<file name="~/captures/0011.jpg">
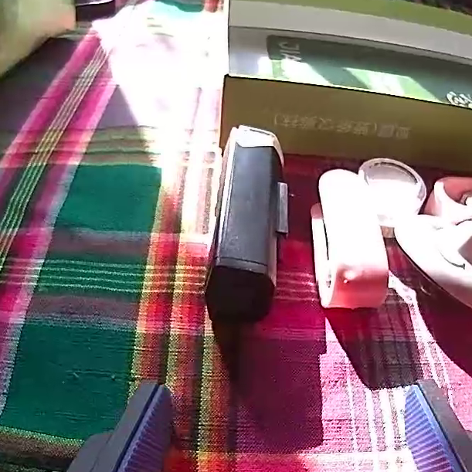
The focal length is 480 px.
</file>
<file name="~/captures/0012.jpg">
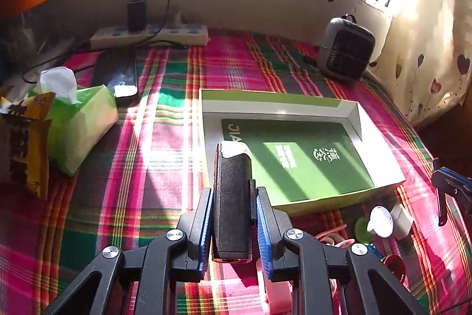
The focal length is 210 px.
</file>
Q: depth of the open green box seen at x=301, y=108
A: 280 mm.
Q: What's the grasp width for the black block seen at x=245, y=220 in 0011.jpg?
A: 21 mm.
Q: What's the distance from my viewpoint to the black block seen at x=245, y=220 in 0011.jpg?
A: 136 mm.
